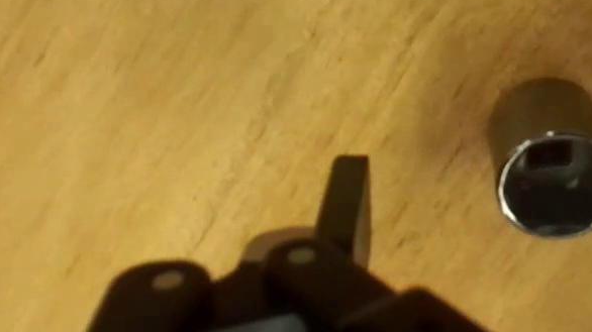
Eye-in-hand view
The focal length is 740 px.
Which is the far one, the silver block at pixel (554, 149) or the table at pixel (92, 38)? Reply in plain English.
Between the silver block at pixel (554, 149) and the table at pixel (92, 38), the object deeper in the scene is the table.
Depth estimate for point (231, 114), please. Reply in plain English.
From the viewpoint of this photo, point (231, 114) is 18.7 cm away.
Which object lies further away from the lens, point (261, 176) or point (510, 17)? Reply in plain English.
When point (261, 176) and point (510, 17) are compared by camera distance, the farther is point (261, 176).
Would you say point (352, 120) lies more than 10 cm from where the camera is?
Yep
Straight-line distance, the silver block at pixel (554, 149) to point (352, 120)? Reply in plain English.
distance from the silver block at pixel (554, 149) to point (352, 120) is roughly 5.0 cm
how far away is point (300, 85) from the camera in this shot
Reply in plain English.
Seen from the camera, point (300, 85) lies at a depth of 17.9 cm.
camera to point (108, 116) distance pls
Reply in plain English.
The depth of point (108, 116) is 19.4 cm.
